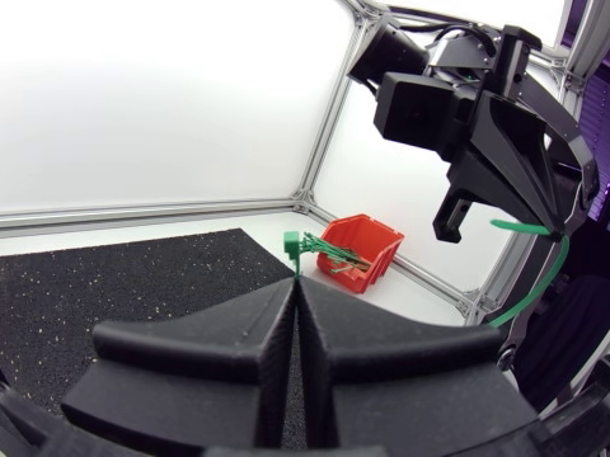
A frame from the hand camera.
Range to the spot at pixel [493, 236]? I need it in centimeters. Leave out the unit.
70.0
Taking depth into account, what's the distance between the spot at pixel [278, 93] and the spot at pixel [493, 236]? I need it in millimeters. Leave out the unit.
744
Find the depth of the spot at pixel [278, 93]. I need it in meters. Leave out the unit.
0.754
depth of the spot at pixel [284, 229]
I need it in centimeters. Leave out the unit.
85.1
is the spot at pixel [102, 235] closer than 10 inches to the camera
No.
